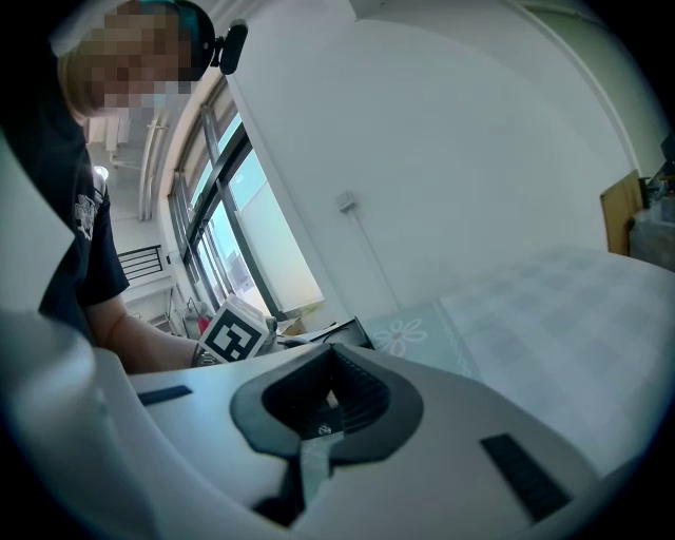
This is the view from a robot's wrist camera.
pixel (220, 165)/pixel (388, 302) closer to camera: Pixel (388, 302)
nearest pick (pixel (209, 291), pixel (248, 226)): Pixel (248, 226)
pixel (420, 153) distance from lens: 0.5 m
